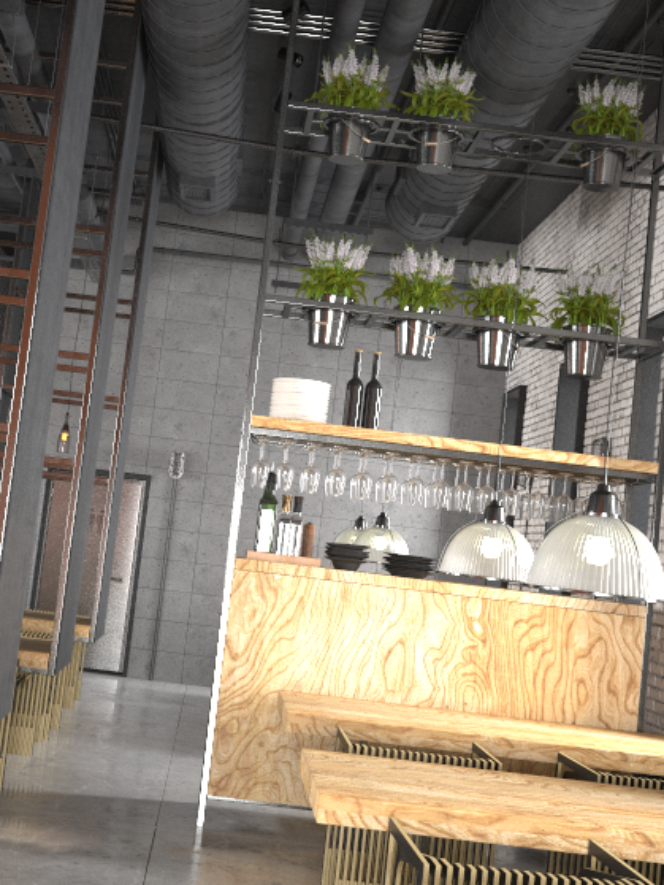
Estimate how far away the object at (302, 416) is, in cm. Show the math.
Opposite edges: (270, 416), (327, 416)
Real size ≈ 32.7 cm
Size in the image = 327 − 270 = 57 px
Focal length ≈ 1410 px
Depth = focal length × real size ÷ size in the image = 1410 × 32.7 ÷ 57 = 808.9 cm
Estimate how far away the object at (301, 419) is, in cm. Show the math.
Opposite edges: (269, 418), (325, 414)
Real size ≈ 31.9 cm
Size in the image = √((325 − 269)² + (418 − 414)²) = 56 px
Depth = focal length × real size ÷ size in the image = 1410 × 31.9 ÷ 56 = 803.2 cm
